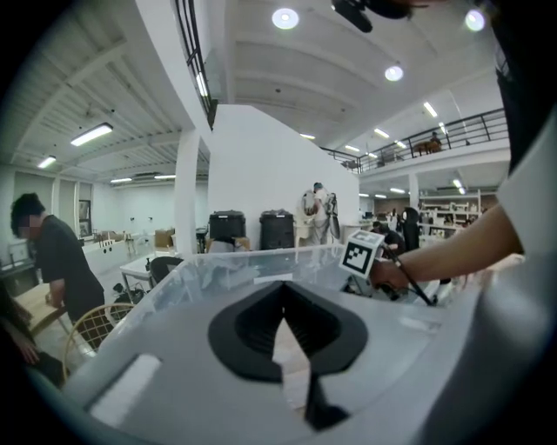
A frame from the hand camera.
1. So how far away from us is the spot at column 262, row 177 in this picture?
2.73 meters
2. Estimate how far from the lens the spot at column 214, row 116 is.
2.47 meters
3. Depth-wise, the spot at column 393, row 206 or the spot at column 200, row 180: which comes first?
the spot at column 200, row 180
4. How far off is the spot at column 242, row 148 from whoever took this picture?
2.59 meters
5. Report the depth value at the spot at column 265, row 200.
2.76 meters
